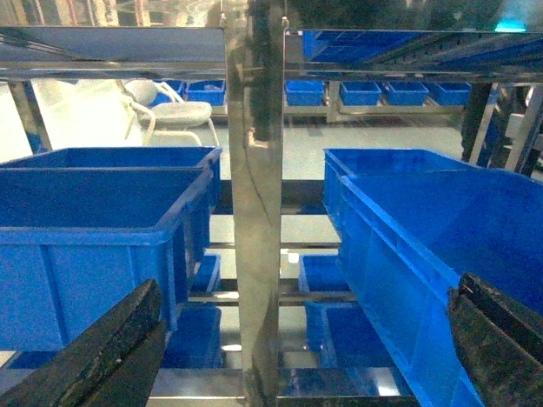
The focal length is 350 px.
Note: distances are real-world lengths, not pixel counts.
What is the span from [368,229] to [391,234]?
72 millimetres

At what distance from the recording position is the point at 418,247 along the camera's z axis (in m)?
0.36

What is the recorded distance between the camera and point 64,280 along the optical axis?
40.6 cm

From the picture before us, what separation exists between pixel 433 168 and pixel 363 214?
0.60 metres

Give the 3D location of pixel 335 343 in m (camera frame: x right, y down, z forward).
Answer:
(0.152, 0.333, 0.823)

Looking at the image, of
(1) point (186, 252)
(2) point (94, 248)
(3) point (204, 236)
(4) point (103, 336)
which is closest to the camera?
(4) point (103, 336)

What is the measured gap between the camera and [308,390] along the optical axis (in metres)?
0.41

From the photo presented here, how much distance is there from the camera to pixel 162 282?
424mm

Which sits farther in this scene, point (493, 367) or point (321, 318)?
point (321, 318)

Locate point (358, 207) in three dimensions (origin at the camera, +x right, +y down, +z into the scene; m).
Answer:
(0.130, 0.006, 0.527)

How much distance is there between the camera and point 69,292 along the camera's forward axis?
41.0 cm

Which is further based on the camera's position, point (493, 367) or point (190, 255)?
point (190, 255)

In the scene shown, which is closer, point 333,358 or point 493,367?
point 493,367

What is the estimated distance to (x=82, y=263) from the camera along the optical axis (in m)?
0.40

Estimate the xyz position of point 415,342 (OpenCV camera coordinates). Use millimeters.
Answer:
(154, 148, 368)

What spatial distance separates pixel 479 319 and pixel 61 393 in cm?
9.2

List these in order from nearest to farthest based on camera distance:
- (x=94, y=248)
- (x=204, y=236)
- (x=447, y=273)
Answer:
(x=447, y=273) < (x=94, y=248) < (x=204, y=236)

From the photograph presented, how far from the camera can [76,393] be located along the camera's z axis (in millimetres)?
69

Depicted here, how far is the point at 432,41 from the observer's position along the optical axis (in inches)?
15.43

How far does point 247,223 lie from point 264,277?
0.186 feet

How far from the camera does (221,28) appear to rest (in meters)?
0.21

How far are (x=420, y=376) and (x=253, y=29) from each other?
0.36 m

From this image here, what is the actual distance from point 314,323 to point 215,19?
88.1 cm
